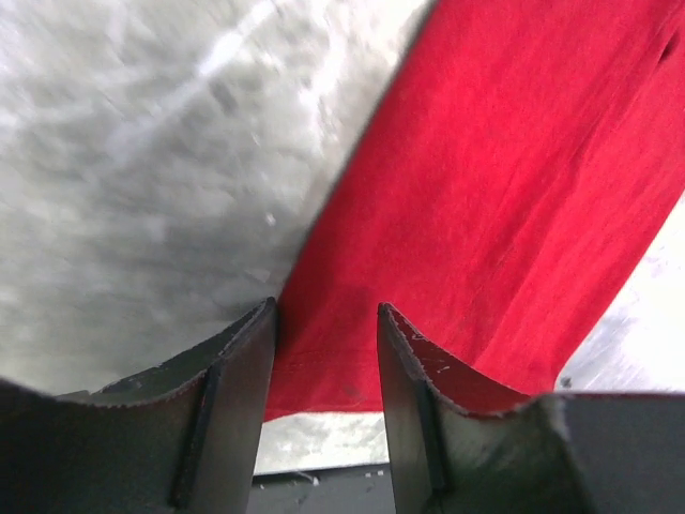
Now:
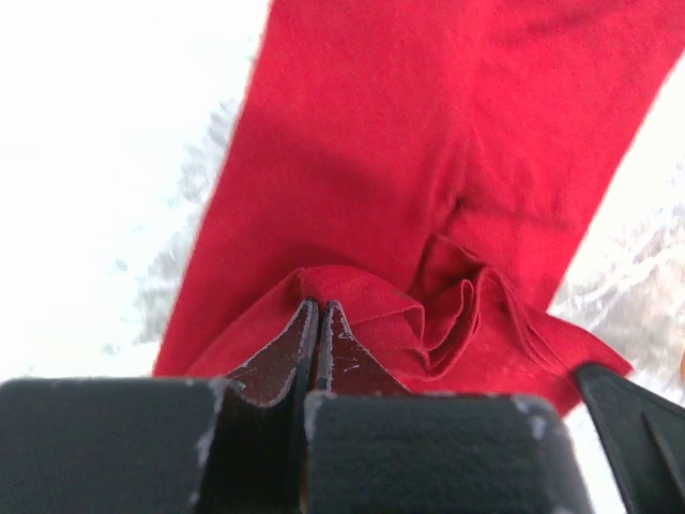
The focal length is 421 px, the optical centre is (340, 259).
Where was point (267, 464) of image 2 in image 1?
on the gripper
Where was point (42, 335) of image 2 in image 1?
out of view
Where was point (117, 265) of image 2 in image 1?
out of view
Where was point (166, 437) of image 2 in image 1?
on the gripper
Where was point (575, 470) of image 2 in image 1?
on the gripper
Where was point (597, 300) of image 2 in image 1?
out of view
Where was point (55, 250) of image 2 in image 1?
out of view
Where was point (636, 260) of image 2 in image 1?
out of view
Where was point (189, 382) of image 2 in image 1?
on the gripper
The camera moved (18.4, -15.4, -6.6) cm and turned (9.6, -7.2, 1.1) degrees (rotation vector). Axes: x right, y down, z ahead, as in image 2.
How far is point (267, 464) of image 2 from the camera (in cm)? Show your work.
Match in image 1: it moves with the camera, so can't triangulate
Depth by eye ≈ 5.6 cm
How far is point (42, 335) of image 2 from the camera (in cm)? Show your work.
Match in image 1: out of view, so can't triangulate
Depth by eye ≈ 17.8 cm
